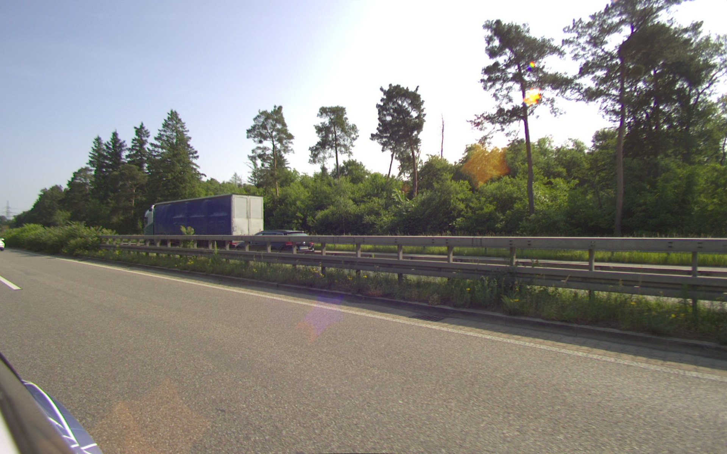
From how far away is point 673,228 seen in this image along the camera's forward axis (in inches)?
1004

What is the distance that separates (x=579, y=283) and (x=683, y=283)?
127 centimetres

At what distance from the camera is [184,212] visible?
101 ft

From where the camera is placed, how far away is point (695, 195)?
25498 millimetres

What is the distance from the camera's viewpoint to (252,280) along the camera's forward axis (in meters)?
10.9

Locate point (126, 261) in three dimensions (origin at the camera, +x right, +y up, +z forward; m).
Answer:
(-10.99, -1.64, 17.98)

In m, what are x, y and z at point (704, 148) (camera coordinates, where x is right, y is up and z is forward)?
(34.95, 7.54, 38.12)

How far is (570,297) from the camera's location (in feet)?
22.0

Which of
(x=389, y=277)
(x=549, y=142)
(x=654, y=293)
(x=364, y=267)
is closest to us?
(x=654, y=293)

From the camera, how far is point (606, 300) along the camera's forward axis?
5.59m

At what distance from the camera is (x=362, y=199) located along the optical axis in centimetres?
4821

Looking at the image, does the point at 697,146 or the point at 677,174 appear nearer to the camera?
the point at 677,174

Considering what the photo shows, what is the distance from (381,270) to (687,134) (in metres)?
40.1

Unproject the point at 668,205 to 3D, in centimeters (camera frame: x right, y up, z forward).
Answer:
(2107, 135, 2562)

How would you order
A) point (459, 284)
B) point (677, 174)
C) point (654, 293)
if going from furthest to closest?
1. point (677, 174)
2. point (459, 284)
3. point (654, 293)

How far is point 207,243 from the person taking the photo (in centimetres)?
1513

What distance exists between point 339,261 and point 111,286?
21.7 feet

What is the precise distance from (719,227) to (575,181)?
24727mm

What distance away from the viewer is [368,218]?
4290 centimetres

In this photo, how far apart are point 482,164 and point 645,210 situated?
65.2ft

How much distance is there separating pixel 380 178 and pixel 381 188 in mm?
2622

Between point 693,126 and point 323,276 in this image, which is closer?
point 323,276

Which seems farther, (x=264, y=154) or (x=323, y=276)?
(x=264, y=154)
